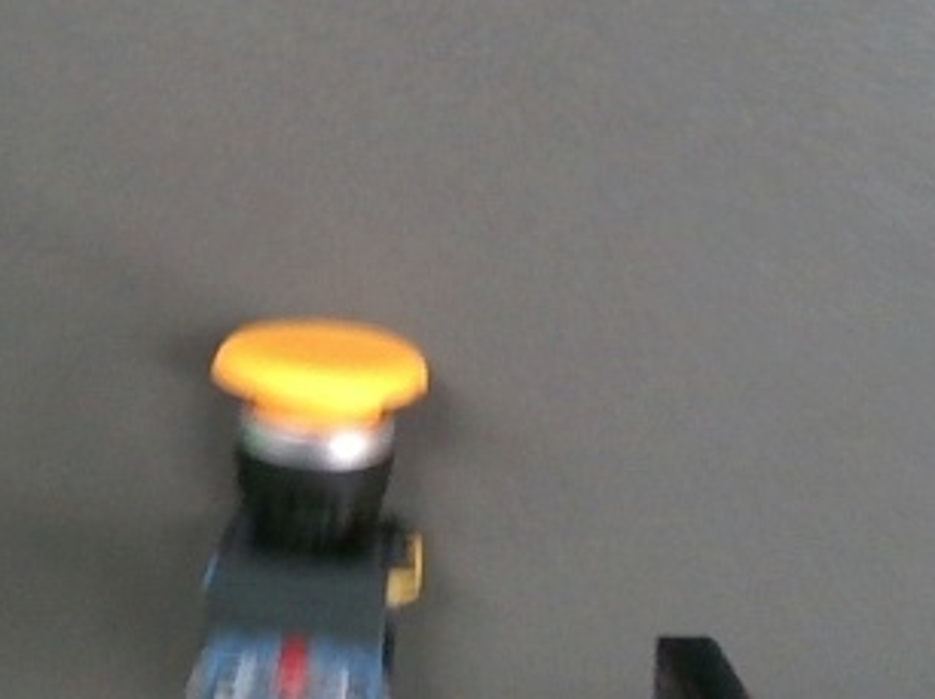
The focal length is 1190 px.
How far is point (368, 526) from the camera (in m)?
0.227
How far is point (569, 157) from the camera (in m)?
0.234
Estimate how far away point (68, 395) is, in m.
0.243
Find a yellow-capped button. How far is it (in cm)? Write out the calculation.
Position in the image: (310, 373)
Opposite edges: (212, 372), (426, 372)
Span in pixels = 426 - 212 = 214 px
Physical span ≈ 4.0 cm
Depth = focal length · physical span / span in pixels = 1190 · 4.0 / 214 = 22.2 cm
